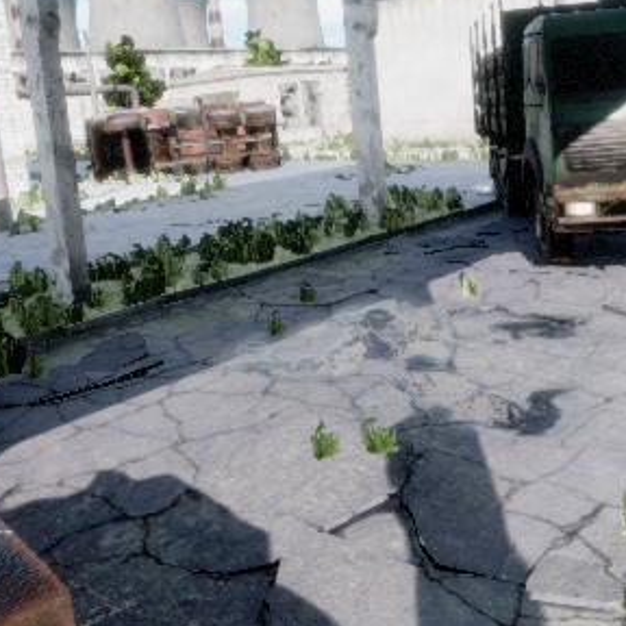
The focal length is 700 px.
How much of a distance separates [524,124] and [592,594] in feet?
28.5

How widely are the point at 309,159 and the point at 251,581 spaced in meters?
30.2

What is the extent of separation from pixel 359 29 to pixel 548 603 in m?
12.8

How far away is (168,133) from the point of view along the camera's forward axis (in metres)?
30.1

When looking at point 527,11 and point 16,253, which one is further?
point 16,253

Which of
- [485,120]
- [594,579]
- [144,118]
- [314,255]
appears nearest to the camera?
[594,579]

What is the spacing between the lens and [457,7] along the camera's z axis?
3044cm

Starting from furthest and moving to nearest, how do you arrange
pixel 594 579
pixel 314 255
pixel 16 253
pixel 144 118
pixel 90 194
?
pixel 144 118, pixel 90 194, pixel 16 253, pixel 314 255, pixel 594 579

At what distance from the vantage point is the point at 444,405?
6.45m

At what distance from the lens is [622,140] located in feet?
27.0

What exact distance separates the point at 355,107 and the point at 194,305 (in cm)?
691

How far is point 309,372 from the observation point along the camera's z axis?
752 centimetres

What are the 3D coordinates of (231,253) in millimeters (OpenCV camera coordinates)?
(-1453, -1181, 12716)

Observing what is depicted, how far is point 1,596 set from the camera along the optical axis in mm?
1894

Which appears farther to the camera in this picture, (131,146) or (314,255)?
(131,146)

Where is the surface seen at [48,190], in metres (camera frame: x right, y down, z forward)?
(-4.07, -1.98, 10.84)

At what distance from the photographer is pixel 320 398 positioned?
6.88 meters

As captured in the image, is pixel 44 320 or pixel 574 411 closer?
pixel 574 411

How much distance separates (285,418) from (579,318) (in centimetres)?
374

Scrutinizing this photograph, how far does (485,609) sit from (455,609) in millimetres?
163

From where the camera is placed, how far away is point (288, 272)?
11779 mm

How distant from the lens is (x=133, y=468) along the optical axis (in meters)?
6.02

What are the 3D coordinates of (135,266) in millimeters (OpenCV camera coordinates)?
(-3314, -998, 13395)
